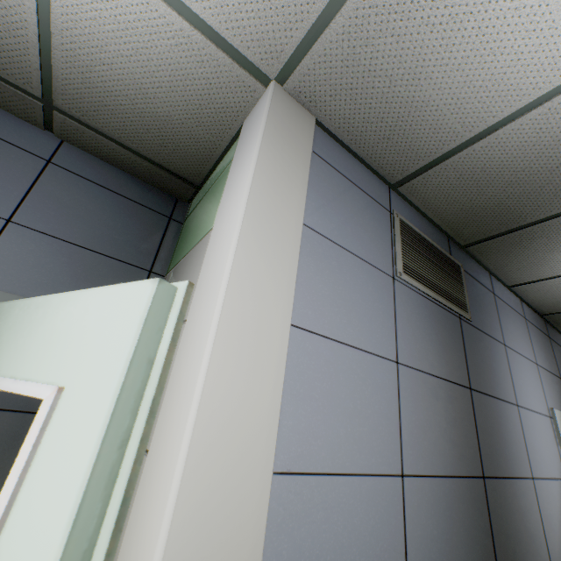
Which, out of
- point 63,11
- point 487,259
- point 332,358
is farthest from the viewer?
point 487,259

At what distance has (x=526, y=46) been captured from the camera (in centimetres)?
117

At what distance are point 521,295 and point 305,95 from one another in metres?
3.16

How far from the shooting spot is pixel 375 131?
5.21ft

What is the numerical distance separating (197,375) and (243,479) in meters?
0.32

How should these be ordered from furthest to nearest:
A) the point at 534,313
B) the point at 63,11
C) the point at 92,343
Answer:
the point at 534,313
the point at 63,11
the point at 92,343

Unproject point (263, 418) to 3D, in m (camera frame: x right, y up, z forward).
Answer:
(-0.05, -0.43, 0.88)

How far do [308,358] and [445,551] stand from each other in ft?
3.71

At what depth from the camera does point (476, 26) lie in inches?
44.5

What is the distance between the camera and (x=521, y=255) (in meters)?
2.41

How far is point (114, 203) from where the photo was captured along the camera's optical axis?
2.03 meters

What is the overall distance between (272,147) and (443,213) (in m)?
1.50

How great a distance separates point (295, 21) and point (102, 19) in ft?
2.91

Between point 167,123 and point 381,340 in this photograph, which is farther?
point 167,123

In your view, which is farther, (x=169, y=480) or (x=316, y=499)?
(x=316, y=499)

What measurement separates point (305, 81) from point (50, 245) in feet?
5.80

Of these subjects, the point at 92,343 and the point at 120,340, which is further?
the point at 92,343

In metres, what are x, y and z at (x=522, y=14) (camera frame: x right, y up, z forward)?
(0.93, 1.02, 1.08)

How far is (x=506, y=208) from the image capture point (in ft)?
6.44

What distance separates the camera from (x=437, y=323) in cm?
183

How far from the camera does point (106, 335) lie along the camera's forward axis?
697 mm

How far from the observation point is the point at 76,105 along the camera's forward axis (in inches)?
66.5

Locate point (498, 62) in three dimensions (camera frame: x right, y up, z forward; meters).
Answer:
(0.95, 0.95, 1.23)
